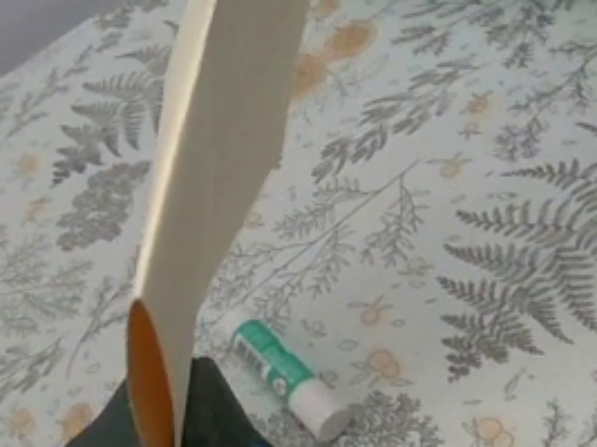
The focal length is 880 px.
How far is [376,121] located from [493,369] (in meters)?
0.163

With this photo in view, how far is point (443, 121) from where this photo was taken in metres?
0.477

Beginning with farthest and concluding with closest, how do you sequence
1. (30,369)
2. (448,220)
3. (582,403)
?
1. (30,369)
2. (448,220)
3. (582,403)

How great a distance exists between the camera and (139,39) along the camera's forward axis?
24.30 inches

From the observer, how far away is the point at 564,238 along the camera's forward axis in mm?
414

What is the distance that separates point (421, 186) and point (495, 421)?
0.132 meters

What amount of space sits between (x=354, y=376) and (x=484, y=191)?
11.2 cm

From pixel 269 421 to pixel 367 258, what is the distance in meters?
0.095

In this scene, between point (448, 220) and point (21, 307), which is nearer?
point (448, 220)

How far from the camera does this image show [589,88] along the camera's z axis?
456 mm

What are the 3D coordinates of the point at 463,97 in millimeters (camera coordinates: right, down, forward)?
(86, -66, 481)

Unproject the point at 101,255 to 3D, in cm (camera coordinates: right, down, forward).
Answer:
(-11.7, 1.9, 51.3)

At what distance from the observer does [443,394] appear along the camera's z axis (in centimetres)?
39.2

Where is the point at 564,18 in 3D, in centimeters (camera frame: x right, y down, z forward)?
(13.8, -10.7, 48.6)

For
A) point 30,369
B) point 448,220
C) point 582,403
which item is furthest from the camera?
point 30,369

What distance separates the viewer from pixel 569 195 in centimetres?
42.6

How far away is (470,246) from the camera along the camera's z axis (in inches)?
16.87

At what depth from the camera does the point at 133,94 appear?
0.585 m

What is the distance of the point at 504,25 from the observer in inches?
19.64

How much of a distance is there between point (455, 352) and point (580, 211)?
8.8 cm

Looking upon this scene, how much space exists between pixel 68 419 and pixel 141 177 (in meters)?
0.159

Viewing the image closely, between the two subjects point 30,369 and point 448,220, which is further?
point 30,369
